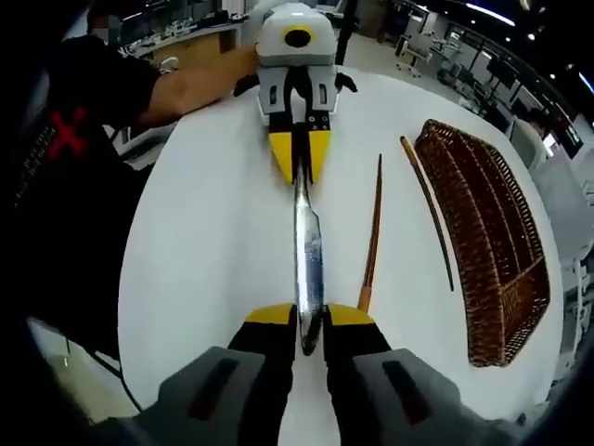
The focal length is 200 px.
> Distance of the surface at x=274, y=158 relative to the surface at x=229, y=83?
176 millimetres
> For this image, determine the depth of the surface at x=190, y=79.
214 millimetres
> Between the surface at x=274, y=158 and the surface at x=430, y=83, which is at greater depth?
the surface at x=430, y=83
> Camera-to-surface at x=400, y=362 range?
50 millimetres
> Quick one: depth of the surface at x=354, y=242?
187 millimetres
> Is the surface at x=229, y=83 less than 470 millimetres away from where the picture was taken? True or false?
true
> distance the surface at x=400, y=362 and the surface at x=161, y=205
241 millimetres
> Estimate the camera's range to the surface at x=161, y=205.
175 millimetres
